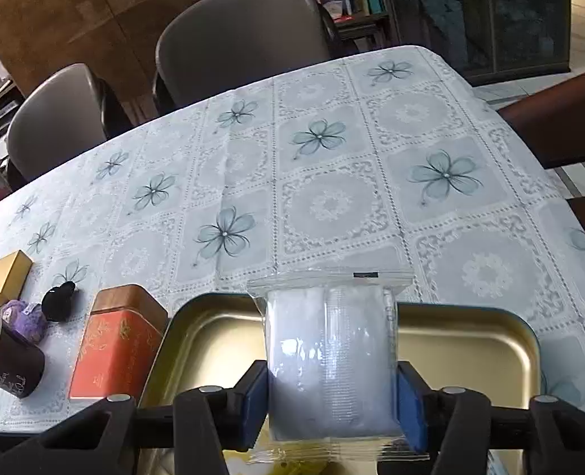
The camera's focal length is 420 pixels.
viewer distance to the wrapped white pack located at [331, 356] = 13 centimetres
measured depth of the spot at pixel [306, 306] = 14 centimetres
depth of the spot at pixel [387, 433] = 12 centimetres
camera-to-spot at pixel [277, 143] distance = 56 centimetres
nearer to lens (the spot at pixel [177, 340] / the spot at pixel [176, 193]) = the spot at pixel [177, 340]
the spot at pixel [381, 142] camera depth = 49 centimetres
